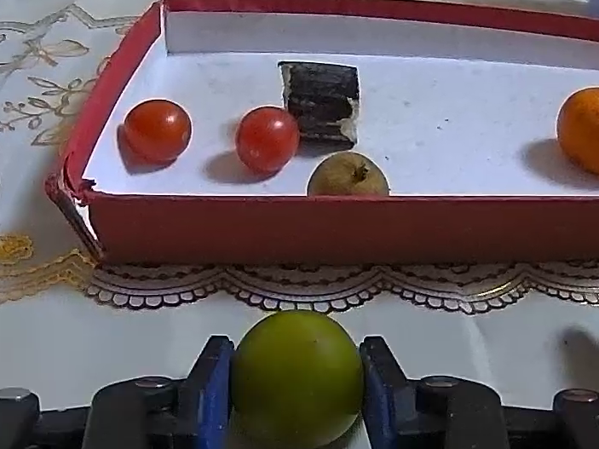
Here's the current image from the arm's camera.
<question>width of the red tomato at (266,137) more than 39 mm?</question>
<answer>no</answer>
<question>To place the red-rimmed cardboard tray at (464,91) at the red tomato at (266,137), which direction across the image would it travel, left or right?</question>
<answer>left</answer>
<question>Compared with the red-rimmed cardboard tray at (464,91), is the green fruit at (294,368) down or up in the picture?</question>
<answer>down</answer>
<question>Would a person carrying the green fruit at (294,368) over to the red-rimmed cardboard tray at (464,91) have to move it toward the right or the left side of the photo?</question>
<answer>right</answer>
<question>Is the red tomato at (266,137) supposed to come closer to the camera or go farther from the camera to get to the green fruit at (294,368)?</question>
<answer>closer</answer>
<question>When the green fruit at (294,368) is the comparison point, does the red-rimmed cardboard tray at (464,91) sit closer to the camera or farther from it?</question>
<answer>farther</answer>
